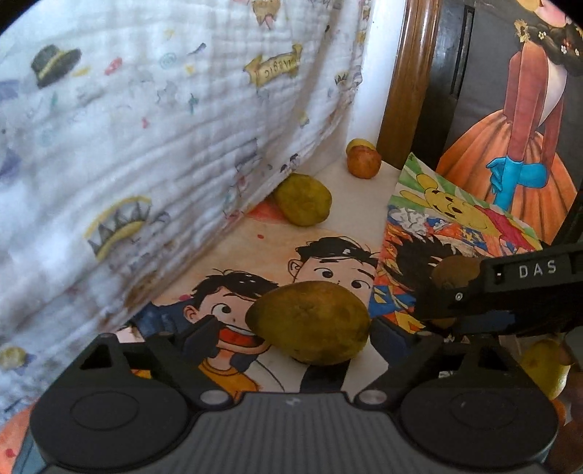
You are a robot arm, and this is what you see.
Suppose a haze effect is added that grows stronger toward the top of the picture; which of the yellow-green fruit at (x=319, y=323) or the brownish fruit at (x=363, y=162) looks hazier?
the brownish fruit
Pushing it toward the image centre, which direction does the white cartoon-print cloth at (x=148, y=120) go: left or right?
right
